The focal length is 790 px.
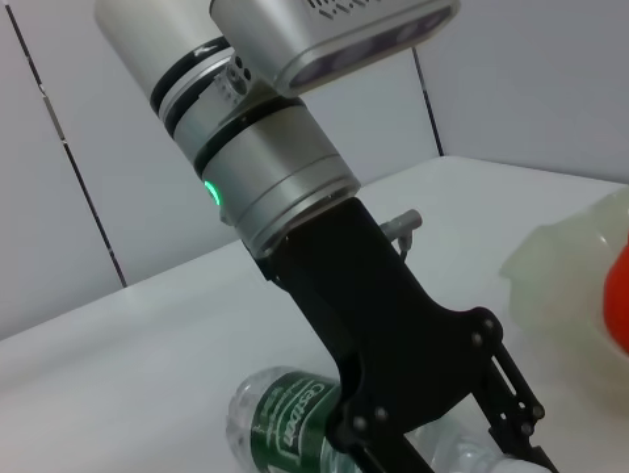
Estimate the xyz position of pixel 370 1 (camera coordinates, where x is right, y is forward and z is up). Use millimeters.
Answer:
(19, 273, 81)

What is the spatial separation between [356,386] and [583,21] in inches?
19.20

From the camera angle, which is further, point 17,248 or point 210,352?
point 17,248

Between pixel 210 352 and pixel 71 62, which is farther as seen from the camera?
pixel 71 62

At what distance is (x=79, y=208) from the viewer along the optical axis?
32.66 inches

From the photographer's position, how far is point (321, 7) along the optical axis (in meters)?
0.27

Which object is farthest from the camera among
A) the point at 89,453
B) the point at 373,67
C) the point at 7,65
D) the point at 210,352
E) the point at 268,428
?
the point at 373,67

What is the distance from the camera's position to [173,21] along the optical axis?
1.072 ft

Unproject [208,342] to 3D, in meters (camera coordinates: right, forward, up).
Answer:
(-0.087, 0.654, -0.087)

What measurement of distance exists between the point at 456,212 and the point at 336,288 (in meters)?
0.48

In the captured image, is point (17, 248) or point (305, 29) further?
point (17, 248)

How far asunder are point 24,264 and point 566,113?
555 mm

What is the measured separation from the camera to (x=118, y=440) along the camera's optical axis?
0.55 meters

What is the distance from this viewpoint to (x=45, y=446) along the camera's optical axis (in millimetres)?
572

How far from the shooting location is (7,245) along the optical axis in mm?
812

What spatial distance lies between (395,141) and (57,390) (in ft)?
1.59

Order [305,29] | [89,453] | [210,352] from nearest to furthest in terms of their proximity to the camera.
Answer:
[305,29]
[89,453]
[210,352]

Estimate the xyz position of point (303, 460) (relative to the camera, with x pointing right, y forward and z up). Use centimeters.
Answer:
(-0.5, 37.5, -10.5)

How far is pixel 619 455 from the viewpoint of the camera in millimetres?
377

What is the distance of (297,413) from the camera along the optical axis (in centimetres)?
38.9

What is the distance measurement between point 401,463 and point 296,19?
160mm

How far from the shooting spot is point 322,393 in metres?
0.39

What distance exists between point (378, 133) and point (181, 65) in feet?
2.06
